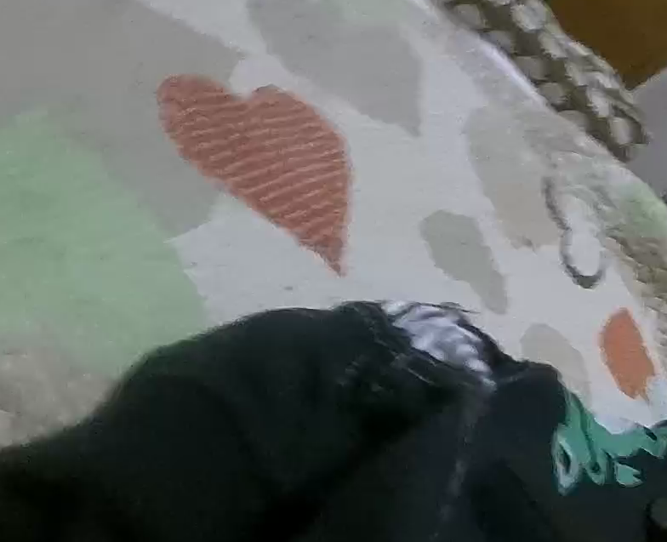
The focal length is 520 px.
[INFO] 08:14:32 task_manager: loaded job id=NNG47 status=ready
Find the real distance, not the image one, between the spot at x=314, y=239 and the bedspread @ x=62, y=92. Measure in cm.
Roughly 10.3 centimetres.
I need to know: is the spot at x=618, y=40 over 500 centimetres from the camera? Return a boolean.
false
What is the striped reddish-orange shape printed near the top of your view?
A heart
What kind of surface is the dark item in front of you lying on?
It is lying on a pale fabric cover printed with hearts and patches of colour.
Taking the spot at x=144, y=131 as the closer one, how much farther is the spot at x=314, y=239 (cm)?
Just about 3.1 centimetres.
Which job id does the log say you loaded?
The log says the loaded job id is NNG47.
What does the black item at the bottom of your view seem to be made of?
Fabric
